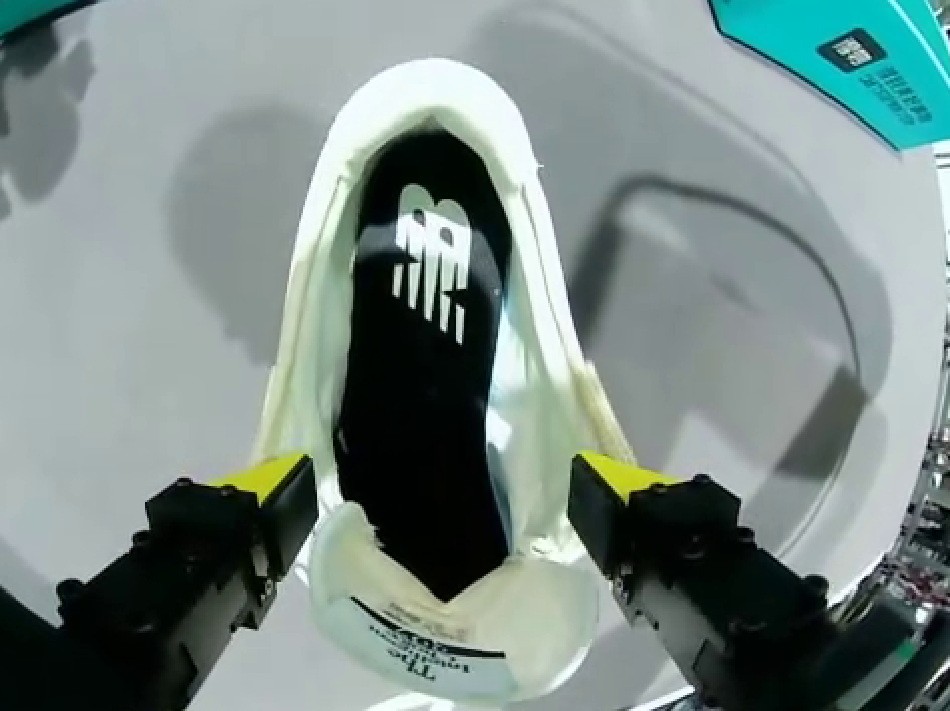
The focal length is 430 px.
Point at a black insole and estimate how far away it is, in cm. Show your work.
Location: (424, 328)
Edge pixels: (348, 365), (493, 365)
Apparent size = 493 - 348 = 145 px
Physical size ~ 5.5 cm
Depth = focal length * physical size / apparent size = 430 * 5.5 / 145 = 16.3 cm
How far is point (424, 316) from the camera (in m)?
0.161
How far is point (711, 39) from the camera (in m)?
0.221
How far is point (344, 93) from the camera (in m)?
0.197
